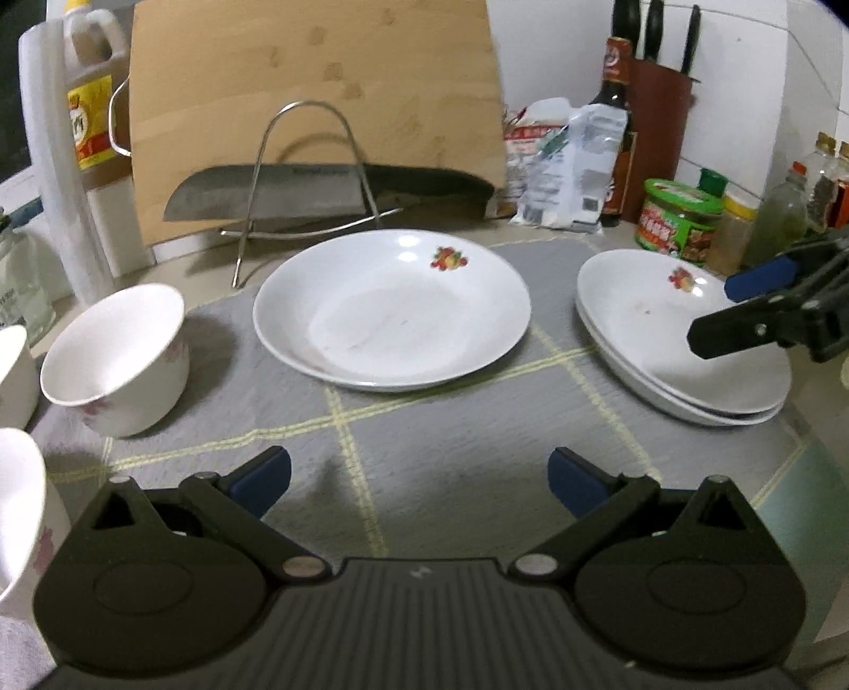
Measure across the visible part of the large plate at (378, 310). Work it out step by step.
True size ≈ 17.3 cm
Edge pixels: (253, 310), (530, 310)
Apparent size = 530 − 253 = 277 px
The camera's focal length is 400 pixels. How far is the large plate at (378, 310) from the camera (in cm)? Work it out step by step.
Distance from the camera = focal length × true size / apparent size = 400 × 17.3 / 277 = 25.0 cm
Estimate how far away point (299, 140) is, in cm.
28.7
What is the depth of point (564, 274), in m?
0.334
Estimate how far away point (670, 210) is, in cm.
34.2
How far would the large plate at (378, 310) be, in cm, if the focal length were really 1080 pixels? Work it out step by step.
Distance from the camera = focal length × true size / apparent size = 1080 × 17.3 / 277 = 67.5 cm
